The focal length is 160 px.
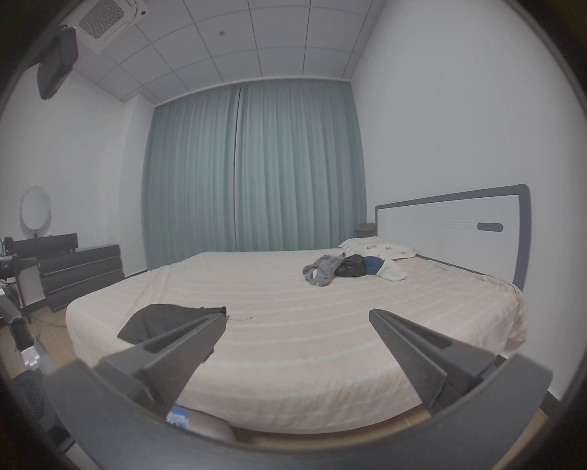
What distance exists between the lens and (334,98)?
5.933ft

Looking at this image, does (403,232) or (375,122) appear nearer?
(403,232)

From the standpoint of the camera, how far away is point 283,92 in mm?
1803

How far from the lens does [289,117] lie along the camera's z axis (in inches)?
72.24

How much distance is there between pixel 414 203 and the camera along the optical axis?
41.14 inches

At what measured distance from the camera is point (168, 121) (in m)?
1.780

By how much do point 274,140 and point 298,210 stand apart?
97.2 centimetres

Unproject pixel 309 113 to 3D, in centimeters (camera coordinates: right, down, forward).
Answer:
(21.9, -165.8, 183.0)

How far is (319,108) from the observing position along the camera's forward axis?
1823mm

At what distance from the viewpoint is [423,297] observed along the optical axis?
1.585 feet

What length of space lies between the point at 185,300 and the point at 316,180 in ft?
5.951

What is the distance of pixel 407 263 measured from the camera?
36.34 inches

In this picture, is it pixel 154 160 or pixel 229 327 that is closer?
pixel 229 327

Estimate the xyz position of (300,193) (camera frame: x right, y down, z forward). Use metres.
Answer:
(0.094, -0.511, 1.925)

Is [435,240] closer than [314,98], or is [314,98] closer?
[435,240]

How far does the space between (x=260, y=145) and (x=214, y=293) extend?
6.103ft

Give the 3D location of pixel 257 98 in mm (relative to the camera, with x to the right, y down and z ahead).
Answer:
(-505, -1939, 1787)

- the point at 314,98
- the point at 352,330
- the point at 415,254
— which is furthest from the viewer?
the point at 314,98

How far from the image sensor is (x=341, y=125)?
184.7cm

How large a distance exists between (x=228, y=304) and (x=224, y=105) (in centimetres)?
257.3

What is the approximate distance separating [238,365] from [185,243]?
7.074 ft

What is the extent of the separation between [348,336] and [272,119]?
2374mm

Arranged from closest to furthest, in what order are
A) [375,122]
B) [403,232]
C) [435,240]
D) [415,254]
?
[435,240]
[415,254]
[403,232]
[375,122]
